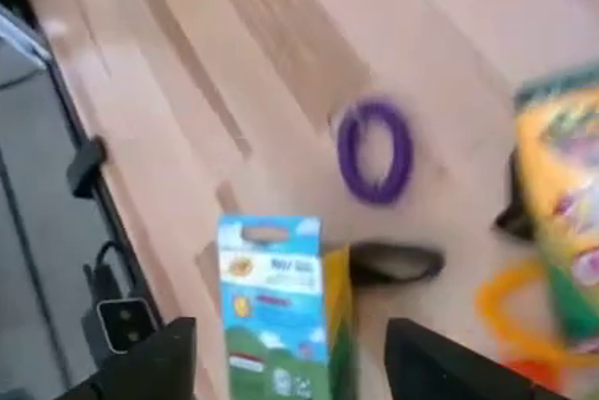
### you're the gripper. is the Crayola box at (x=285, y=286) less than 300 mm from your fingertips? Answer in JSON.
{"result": true}

